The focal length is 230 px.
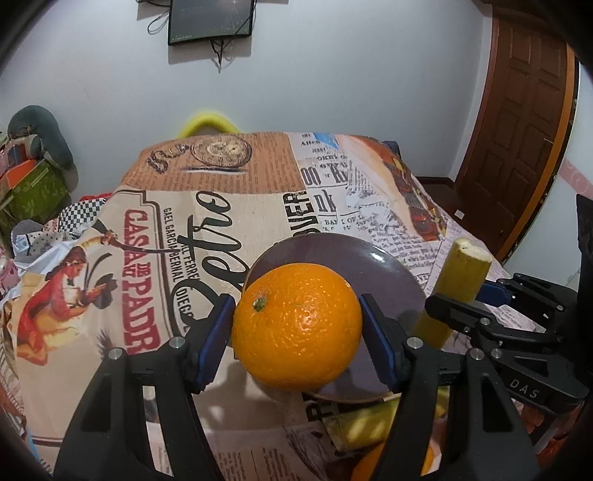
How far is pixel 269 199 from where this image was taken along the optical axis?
36.5cm

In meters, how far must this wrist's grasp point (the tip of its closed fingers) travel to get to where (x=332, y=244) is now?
0.150

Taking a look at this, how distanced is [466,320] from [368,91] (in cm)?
143.0

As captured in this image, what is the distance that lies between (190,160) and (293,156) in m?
0.210

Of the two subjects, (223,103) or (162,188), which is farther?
(223,103)

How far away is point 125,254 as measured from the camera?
23.3 cm

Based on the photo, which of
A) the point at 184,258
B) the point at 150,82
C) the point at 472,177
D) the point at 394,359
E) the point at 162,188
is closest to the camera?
the point at 394,359

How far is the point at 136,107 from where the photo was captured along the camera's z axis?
31.72 inches

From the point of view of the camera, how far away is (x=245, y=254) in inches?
10.71

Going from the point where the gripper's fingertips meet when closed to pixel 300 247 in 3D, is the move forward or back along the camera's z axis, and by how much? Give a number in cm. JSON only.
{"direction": "forward", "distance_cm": 12.8}

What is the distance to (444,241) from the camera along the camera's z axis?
0.316 m

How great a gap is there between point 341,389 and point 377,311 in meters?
0.100

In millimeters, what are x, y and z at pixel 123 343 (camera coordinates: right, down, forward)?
(-160, 97, 147)

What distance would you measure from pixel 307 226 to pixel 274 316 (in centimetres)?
23.3

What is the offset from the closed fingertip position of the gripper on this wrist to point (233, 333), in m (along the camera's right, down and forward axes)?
(-0.030, 0.011, -0.031)

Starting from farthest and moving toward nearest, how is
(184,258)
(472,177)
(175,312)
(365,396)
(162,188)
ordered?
(472,177), (162,188), (184,258), (175,312), (365,396)

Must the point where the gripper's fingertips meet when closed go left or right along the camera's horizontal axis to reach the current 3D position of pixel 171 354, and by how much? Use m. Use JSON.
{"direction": "left", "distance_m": 0.044}

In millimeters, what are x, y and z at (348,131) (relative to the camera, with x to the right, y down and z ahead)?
(317, -666, 1293)

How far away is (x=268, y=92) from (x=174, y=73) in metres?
0.511

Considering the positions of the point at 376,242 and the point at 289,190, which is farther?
the point at 289,190

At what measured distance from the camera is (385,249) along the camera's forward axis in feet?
0.944

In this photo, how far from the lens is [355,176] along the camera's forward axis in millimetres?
412

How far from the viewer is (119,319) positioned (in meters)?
0.163

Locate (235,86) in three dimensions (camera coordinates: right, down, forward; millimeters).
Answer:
(-315, -765, 935)

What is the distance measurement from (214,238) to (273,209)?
0.104m

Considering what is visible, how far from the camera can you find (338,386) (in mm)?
150

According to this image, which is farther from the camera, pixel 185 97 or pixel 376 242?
pixel 185 97
